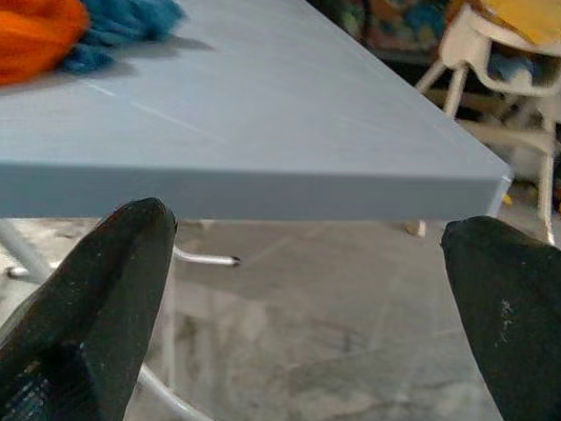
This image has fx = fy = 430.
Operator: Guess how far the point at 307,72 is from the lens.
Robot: 40 centimetres
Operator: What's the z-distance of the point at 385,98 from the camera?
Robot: 39 centimetres
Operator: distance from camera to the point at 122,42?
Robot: 36 centimetres
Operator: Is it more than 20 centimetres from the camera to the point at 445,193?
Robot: yes
